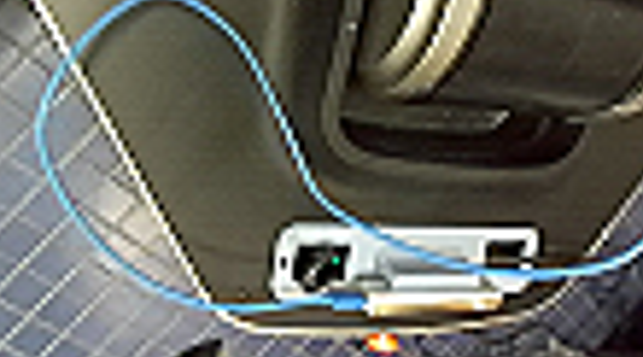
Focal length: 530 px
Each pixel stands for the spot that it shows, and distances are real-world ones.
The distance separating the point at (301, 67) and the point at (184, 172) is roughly 93 millimetres.
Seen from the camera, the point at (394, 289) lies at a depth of 355 millimetres.
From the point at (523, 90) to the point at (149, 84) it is 204 millimetres.
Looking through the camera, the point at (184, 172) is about 306 millimetres away.
